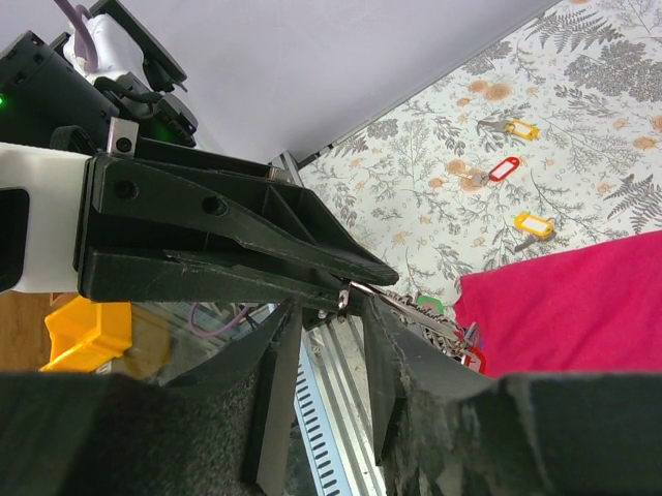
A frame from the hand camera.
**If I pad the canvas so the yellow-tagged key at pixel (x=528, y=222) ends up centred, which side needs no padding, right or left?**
Left.

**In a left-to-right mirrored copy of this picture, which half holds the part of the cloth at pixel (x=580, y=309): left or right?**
Left.

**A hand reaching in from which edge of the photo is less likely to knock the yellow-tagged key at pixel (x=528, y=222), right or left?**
Left.

